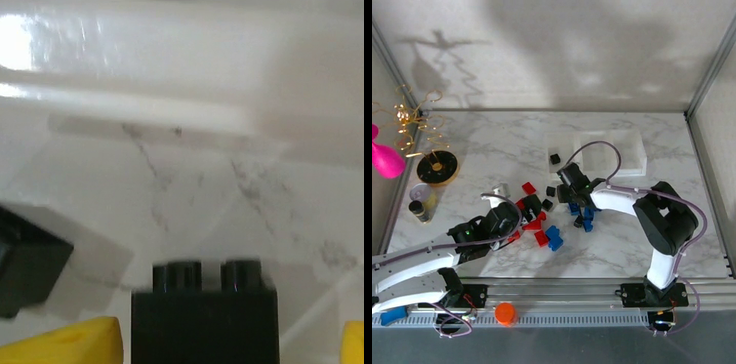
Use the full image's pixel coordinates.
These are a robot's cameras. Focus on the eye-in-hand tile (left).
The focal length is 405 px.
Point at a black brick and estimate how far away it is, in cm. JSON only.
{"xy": [204, 333], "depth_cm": 8.4}
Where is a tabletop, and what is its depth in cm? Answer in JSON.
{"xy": [312, 202], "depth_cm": 11.8}
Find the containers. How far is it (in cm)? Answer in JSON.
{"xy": [169, 28], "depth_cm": 8.2}
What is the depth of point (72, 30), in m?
0.09
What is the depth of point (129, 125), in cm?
12.5
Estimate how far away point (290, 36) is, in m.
0.08
